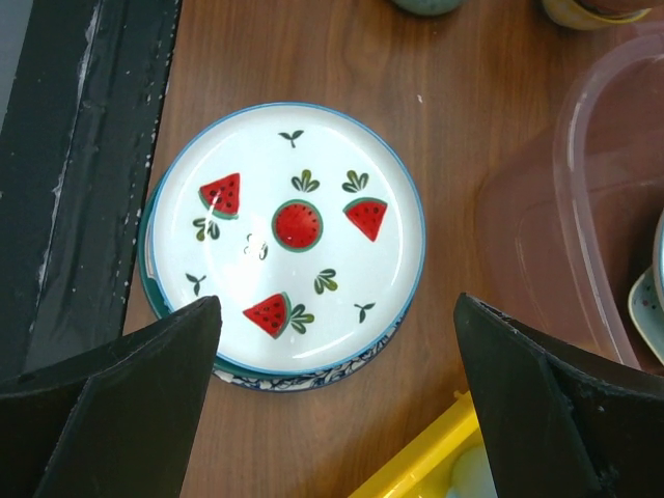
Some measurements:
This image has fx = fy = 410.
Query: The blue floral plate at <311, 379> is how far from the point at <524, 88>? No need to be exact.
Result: I'd say 352 millimetres.
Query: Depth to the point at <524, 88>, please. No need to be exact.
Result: Close to 412 millimetres.
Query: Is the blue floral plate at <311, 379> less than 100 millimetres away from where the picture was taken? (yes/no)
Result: no
